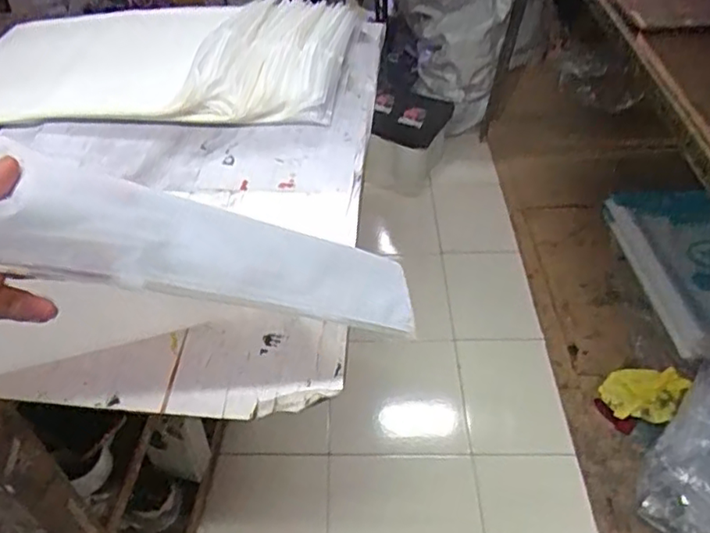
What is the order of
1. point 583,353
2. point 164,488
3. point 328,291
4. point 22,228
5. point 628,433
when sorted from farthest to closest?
point 583,353
point 628,433
point 164,488
point 328,291
point 22,228

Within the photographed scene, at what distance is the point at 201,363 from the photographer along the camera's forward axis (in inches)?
19.59

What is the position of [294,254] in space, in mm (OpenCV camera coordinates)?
(-38, -8, 388)

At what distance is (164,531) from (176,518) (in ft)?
0.101

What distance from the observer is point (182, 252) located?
333 millimetres

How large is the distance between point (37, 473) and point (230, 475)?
684mm

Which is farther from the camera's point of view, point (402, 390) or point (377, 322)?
point (402, 390)

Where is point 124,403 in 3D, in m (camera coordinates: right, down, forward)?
(-0.180, 0.107, 0.476)

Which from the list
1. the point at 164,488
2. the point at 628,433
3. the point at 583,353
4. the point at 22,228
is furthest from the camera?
the point at 583,353

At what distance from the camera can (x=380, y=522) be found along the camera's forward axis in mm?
1172

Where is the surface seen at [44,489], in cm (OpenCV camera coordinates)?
(-31.1, 22.4, 60.6)

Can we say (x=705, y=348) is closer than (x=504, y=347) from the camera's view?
Yes

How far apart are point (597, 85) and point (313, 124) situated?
1154 millimetres

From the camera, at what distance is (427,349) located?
56.95 inches

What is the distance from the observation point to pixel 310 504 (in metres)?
1.195

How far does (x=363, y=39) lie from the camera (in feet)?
3.052

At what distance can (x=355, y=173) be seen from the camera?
677 mm

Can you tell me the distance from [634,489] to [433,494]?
1.201 ft

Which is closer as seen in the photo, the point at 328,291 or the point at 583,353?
the point at 328,291

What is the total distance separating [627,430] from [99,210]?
1200 mm

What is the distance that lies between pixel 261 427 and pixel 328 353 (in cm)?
82.1

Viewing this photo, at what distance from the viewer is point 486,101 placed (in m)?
1.848

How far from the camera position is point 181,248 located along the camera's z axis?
1.093 feet
